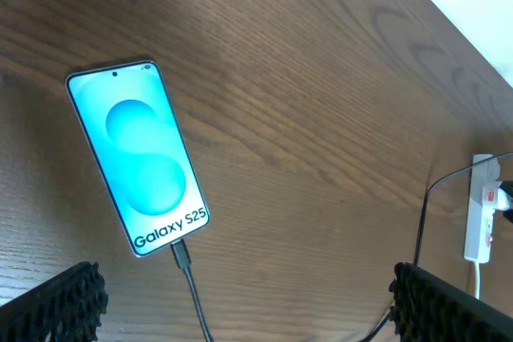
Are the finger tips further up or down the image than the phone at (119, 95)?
In the image, the finger tips appear further down.
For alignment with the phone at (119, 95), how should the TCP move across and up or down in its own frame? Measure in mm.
Go 102 mm left and 21 mm up.
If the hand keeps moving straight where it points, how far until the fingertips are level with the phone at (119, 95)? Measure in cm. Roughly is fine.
Estimated 16 cm.
